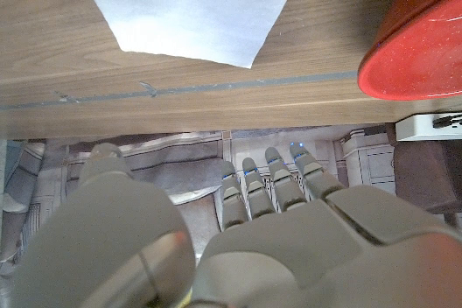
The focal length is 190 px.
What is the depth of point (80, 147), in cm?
69.9
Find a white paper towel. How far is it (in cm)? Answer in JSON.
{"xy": [215, 31], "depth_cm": 19.0}
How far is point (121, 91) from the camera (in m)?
0.32
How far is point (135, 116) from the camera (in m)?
0.45
